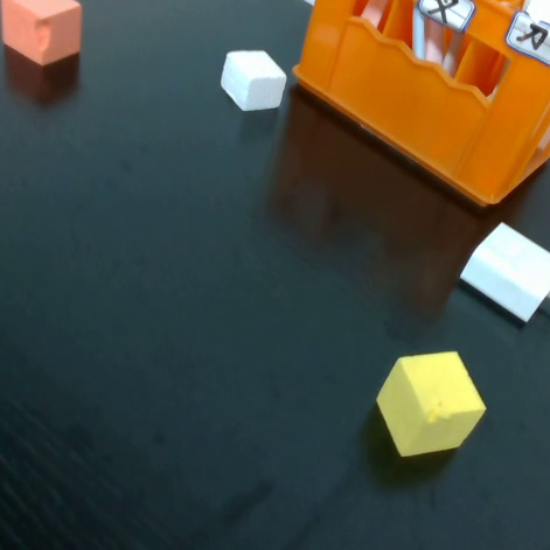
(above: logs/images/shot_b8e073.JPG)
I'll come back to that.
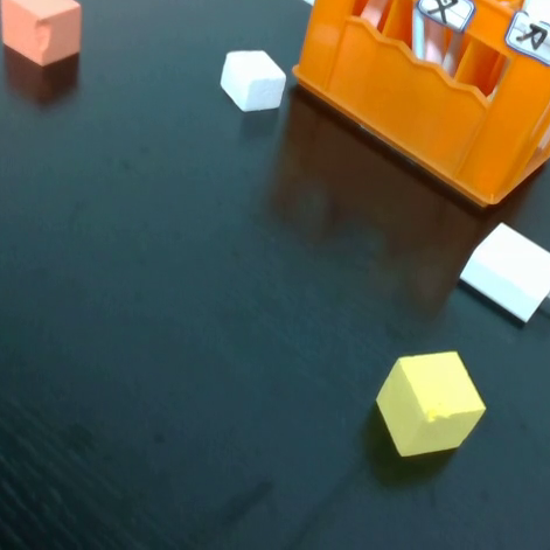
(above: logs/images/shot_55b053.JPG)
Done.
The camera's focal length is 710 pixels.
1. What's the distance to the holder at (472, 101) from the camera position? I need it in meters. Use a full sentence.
The estimated depth of the holder at (472, 101) from the camera is 0.489 metres.
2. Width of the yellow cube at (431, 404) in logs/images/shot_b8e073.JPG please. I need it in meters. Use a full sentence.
The real-world width of the yellow cube at (431, 404) in logs/images/shot_b8e073.JPG is close to 0.049 metres.
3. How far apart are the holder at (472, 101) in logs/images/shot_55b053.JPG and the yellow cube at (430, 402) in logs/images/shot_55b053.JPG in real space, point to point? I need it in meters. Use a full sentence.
The vector from the holder at (472, 101) in logs/images/shot_55b053.JPG to the yellow cube at (430, 402) in logs/images/shot_55b053.JPG has a length of 0.244 metres.
